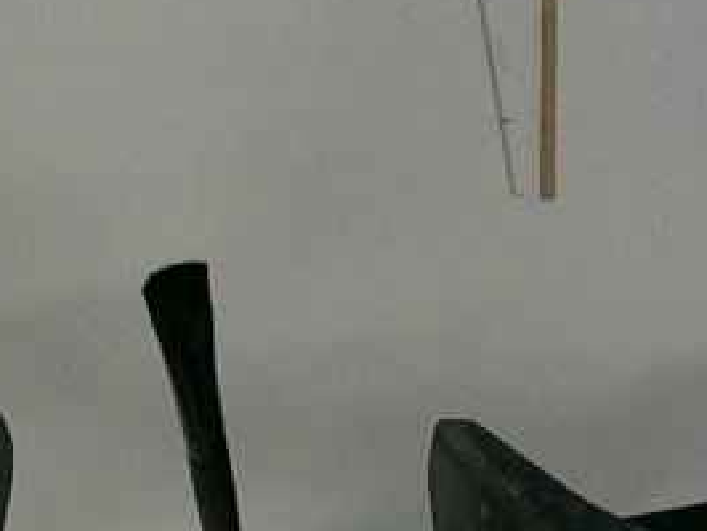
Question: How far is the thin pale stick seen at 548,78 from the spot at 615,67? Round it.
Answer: 3 inches.

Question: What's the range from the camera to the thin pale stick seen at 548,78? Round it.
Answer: 24 inches.

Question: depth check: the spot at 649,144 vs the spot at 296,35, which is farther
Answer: The spot at 649,144.

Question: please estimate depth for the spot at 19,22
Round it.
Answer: 16 inches.

